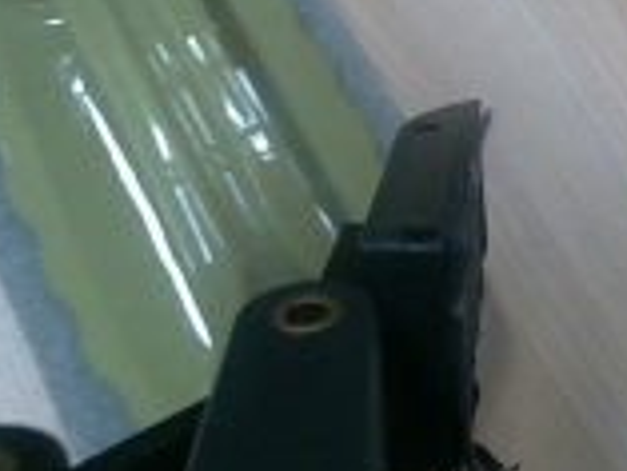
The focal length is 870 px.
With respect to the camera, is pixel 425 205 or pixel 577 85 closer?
pixel 425 205

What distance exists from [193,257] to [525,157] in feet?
0.27

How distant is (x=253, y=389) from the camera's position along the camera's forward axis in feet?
0.22

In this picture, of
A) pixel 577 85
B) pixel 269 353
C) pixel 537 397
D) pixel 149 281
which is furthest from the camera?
pixel 577 85

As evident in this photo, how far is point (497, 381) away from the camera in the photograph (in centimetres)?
18.4

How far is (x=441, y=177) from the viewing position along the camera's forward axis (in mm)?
89

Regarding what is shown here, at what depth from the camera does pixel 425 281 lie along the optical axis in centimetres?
7.8

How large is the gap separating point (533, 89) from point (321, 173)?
0.07 m

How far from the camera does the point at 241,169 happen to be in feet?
0.52

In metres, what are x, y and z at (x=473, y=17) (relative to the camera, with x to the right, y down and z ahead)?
(0.039, -0.054, 0.208)

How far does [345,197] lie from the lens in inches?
6.39

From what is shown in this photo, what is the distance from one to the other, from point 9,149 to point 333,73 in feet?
0.20

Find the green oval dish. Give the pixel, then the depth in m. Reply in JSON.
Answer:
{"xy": [157, 141], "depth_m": 0.163}

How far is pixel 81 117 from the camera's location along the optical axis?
0.554 ft

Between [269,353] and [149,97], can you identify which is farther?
[149,97]

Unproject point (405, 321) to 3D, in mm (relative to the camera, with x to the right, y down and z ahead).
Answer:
(9, 8, 80)

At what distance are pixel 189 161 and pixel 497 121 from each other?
0.252ft

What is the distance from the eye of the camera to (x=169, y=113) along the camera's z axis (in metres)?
0.16
